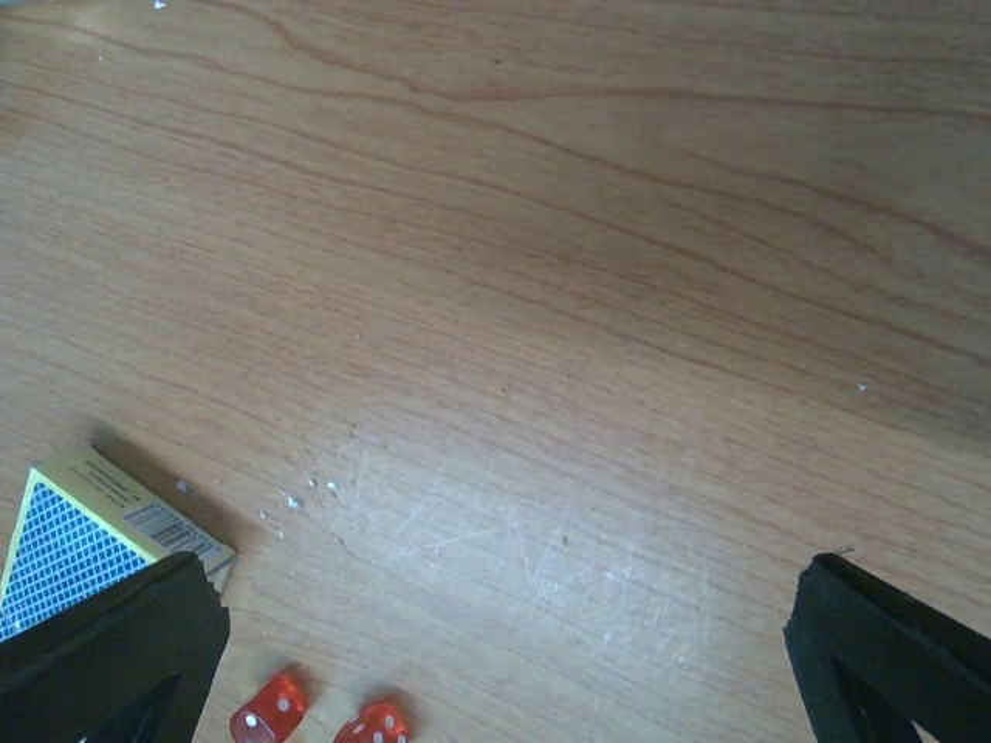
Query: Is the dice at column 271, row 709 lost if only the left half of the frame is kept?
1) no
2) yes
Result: 1)
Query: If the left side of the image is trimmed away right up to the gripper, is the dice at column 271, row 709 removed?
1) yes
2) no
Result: 1)
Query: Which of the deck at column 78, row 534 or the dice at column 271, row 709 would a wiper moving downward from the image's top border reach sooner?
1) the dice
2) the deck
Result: 2)
